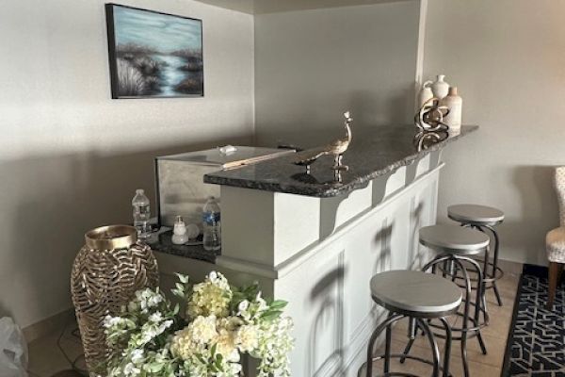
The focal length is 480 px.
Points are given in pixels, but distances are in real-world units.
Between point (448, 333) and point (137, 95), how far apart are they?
8.15ft

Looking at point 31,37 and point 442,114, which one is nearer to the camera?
point 31,37

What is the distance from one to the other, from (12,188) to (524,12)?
11.9 feet

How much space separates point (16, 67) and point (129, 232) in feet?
4.71

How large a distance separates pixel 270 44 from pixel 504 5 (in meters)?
1.96

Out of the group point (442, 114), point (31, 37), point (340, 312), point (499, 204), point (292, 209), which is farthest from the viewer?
point (499, 204)

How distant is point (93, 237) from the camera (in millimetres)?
1749

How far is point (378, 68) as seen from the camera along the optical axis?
402 centimetres

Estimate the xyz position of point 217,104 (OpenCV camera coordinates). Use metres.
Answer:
(-0.56, -0.73, 4.16)

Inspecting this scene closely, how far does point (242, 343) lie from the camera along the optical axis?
1.39 metres

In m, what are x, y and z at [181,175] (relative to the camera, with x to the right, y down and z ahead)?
(-0.41, -0.05, 1.96)

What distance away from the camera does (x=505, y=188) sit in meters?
3.84

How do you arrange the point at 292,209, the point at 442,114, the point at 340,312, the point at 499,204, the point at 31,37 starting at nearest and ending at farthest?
1. the point at 292,209
2. the point at 340,312
3. the point at 31,37
4. the point at 442,114
5. the point at 499,204

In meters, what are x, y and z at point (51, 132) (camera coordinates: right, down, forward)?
(-1.34, -0.32, 2.80)

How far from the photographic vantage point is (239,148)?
2.39 metres

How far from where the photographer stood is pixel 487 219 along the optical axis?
9.87 ft

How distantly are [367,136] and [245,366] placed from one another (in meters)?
1.71

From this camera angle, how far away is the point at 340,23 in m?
4.11

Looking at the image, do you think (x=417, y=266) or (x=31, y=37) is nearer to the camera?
(x=31, y=37)

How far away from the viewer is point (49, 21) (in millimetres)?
2738

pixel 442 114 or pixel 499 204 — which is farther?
pixel 499 204

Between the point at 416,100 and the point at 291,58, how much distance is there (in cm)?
122

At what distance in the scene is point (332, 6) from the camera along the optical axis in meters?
4.05
